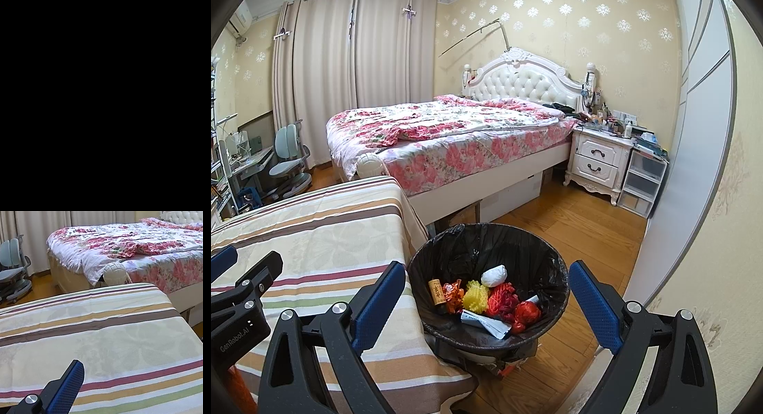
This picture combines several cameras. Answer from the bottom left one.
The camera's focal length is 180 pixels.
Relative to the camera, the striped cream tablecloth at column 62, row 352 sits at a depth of 30 cm.
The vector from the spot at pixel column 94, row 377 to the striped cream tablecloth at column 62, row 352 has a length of 8 cm.
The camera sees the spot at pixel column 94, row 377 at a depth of 24 cm.
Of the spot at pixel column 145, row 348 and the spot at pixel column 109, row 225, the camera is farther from the spot at pixel column 109, row 225.
